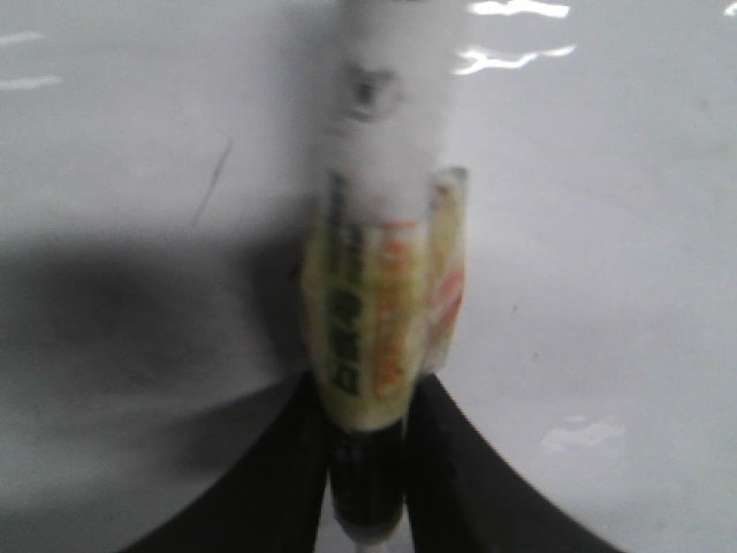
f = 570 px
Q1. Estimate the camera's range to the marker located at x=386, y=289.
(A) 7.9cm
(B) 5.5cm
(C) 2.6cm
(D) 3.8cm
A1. (A)

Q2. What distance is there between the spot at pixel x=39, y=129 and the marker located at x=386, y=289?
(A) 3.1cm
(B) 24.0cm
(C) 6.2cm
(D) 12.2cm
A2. (C)

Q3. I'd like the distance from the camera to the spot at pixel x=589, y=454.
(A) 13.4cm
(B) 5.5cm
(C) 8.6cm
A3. (A)

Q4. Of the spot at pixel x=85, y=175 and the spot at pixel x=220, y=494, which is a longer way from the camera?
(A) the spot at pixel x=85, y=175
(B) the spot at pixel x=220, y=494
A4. (A)

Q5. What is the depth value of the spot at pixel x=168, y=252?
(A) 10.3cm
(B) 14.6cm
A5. (A)

